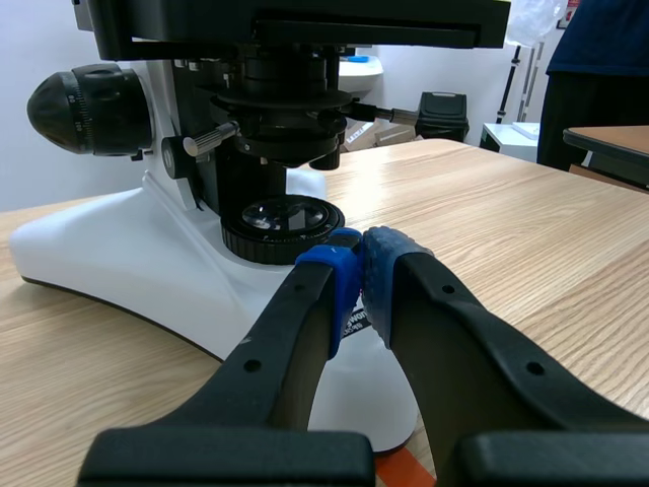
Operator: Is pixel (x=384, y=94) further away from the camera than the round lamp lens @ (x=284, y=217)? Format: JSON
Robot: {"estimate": true}
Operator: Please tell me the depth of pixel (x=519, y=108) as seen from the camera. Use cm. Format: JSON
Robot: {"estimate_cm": 242.9}
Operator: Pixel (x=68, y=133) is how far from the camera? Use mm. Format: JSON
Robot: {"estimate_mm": 226}
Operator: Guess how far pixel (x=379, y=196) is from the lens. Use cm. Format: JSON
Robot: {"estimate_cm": 47.5}
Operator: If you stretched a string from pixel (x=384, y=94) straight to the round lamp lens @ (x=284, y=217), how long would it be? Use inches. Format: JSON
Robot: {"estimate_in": 83.7}
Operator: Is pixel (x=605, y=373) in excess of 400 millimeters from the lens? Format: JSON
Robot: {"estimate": false}
